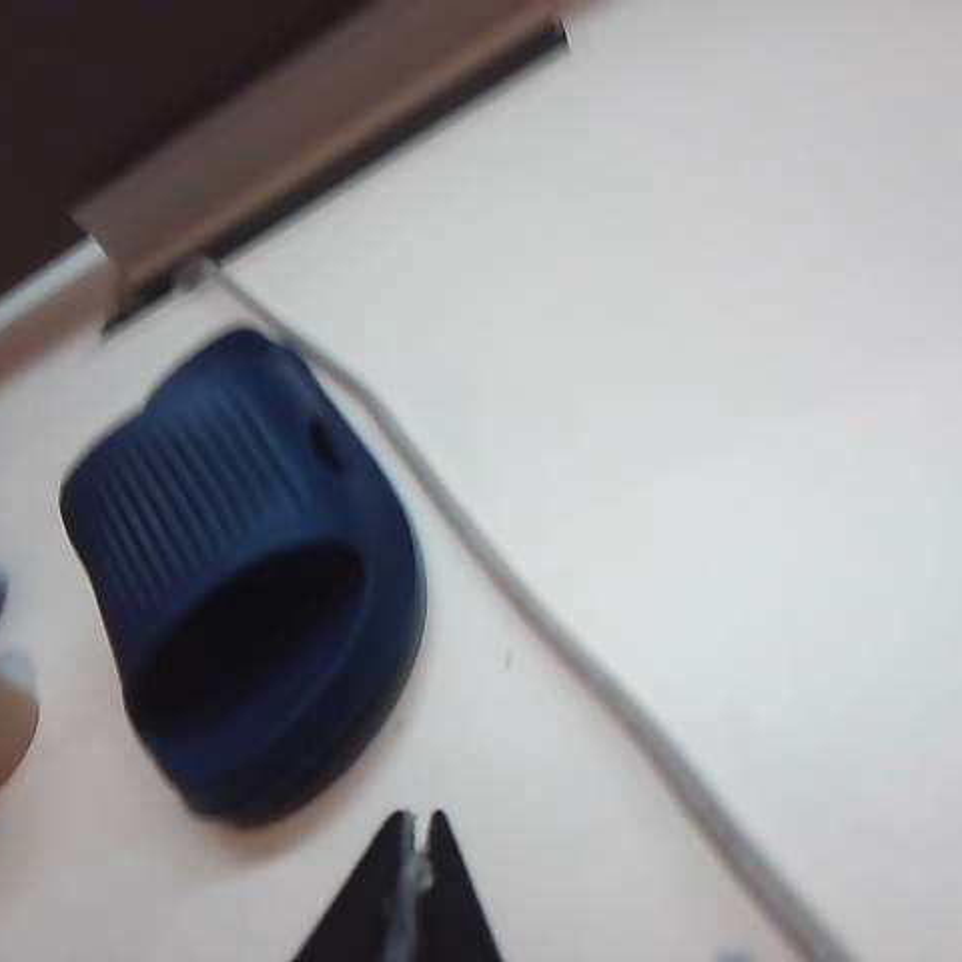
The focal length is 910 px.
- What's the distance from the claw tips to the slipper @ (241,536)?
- 218 mm.
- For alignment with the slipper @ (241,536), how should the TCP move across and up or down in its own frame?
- 81 mm to the left and 91 mm down.
